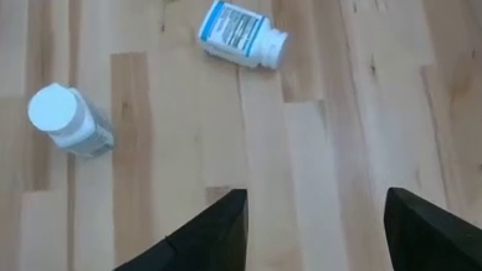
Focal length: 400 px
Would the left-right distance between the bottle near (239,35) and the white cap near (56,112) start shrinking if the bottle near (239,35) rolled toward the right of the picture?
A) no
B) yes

A)

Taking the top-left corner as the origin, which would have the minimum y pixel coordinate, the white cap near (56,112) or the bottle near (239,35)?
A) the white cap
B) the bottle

B)

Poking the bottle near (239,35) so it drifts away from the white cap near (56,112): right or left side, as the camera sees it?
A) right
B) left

B)

